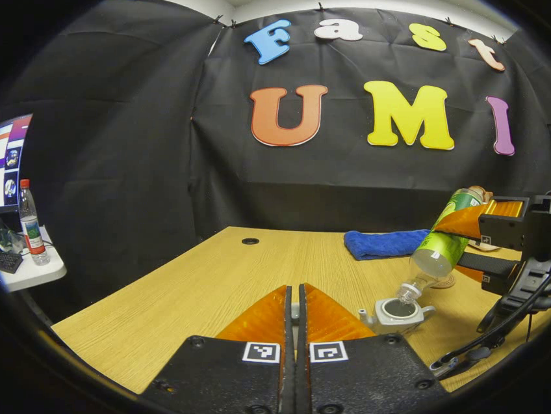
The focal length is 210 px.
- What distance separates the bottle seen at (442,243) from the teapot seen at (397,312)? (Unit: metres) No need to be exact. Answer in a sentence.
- They're about 0.10 m apart.
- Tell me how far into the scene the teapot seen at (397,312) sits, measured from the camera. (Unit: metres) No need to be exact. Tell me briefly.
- Somewhere near 0.18 m.
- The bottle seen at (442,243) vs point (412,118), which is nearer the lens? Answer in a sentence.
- I'd say the bottle seen at (442,243).
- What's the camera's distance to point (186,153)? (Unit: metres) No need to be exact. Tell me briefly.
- Estimated at 0.78 m.
